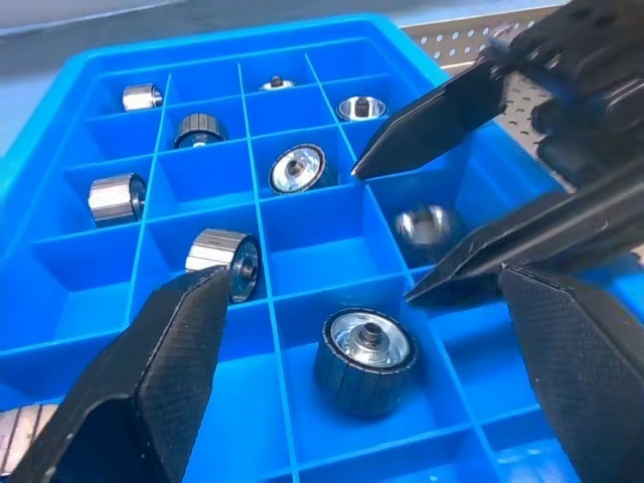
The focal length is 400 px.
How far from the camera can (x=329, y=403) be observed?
14.8 cm

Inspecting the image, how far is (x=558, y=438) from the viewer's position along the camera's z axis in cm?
7.7

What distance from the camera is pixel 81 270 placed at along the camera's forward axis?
7.01 inches

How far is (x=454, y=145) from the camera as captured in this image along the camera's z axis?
183mm

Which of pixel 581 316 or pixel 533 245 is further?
pixel 533 245

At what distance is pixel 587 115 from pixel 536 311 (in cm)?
7.1

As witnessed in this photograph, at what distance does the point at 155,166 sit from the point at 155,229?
0.141 feet

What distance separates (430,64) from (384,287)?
151 millimetres

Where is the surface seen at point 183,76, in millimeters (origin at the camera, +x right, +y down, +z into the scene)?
(-97, -117, 277)

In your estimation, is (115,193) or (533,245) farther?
(115,193)

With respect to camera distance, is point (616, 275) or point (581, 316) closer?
point (581, 316)

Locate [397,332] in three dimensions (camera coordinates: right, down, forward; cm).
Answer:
(2.8, 3.3, 14.5)

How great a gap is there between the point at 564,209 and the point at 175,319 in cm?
10.5

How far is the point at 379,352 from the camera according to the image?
137 mm

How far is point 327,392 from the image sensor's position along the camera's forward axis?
14.1cm

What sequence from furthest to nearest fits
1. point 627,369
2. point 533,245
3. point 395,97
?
point 395,97 → point 533,245 → point 627,369

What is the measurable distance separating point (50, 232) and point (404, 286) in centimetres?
16.0

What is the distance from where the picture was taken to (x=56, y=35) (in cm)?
46.8

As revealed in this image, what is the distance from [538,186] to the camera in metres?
0.155

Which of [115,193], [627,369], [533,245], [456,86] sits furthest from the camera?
[115,193]

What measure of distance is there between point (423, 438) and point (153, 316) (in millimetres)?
84

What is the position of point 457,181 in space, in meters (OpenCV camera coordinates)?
(0.067, -0.031, 0.196)

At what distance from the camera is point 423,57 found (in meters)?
0.239
